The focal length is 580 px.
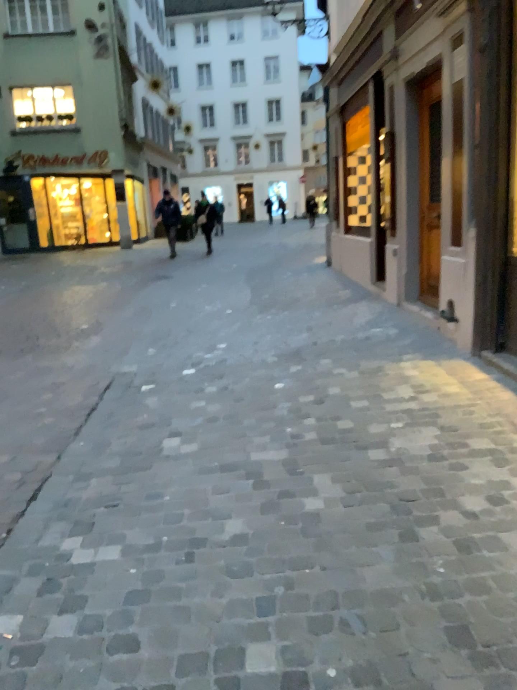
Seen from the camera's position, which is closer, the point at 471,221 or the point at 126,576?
the point at 126,576

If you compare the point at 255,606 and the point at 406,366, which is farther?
the point at 406,366

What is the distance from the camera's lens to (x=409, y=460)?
108 inches

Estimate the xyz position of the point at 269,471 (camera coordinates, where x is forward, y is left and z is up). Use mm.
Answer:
(2770, -57, -645)

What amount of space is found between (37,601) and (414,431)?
1.98m

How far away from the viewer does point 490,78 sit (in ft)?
12.9

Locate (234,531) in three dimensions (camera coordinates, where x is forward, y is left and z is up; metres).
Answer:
(2.30, 0.09, -0.77)

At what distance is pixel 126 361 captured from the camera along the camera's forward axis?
482 cm

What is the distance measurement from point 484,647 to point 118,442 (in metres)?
2.20

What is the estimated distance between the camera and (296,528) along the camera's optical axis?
7.49 ft

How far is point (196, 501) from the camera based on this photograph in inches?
101

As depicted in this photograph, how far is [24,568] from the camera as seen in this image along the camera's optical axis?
2.18 metres

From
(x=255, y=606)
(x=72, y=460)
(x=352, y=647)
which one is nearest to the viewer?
(x=352, y=647)

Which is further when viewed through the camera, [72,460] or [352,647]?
[72,460]

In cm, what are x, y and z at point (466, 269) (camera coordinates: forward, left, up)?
(436, -158, 51)

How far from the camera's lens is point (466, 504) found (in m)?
2.34

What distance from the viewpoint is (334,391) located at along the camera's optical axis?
12.5 feet

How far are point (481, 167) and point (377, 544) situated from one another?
9.99 feet

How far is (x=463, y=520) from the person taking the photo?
7.32 feet

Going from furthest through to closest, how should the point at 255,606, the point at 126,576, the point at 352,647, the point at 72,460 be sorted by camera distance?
the point at 72,460
the point at 126,576
the point at 255,606
the point at 352,647

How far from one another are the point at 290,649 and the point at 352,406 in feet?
6.38

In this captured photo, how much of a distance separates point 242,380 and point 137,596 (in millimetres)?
2311

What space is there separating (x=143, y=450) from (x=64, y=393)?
4.06 ft
